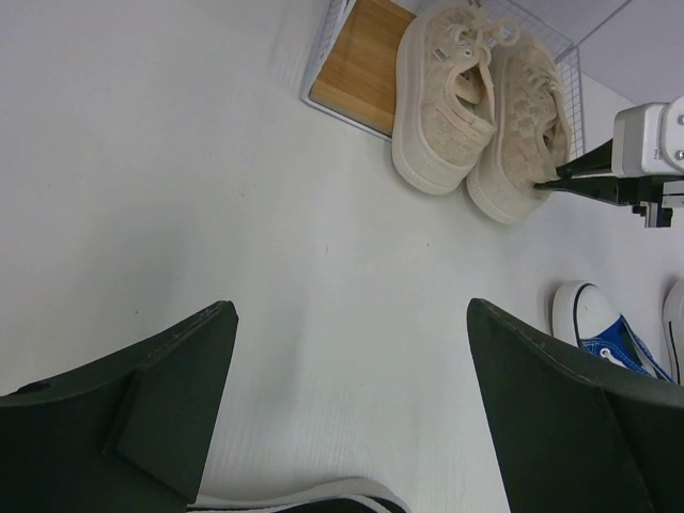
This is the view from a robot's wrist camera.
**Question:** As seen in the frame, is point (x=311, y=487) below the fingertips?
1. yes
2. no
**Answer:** 1

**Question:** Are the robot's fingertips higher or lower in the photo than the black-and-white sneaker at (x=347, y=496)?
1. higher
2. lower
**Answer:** 1

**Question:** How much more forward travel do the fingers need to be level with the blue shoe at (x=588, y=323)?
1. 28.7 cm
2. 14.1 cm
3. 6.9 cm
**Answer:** 2

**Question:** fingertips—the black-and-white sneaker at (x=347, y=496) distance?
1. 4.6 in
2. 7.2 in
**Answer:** 2

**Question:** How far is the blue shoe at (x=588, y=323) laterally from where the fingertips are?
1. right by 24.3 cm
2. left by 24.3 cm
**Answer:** 1

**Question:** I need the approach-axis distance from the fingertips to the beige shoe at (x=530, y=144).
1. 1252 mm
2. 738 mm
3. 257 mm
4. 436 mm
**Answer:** 3

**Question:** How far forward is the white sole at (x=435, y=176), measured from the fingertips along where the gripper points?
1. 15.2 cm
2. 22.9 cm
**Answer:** 2

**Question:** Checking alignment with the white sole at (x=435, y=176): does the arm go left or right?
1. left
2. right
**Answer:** 2

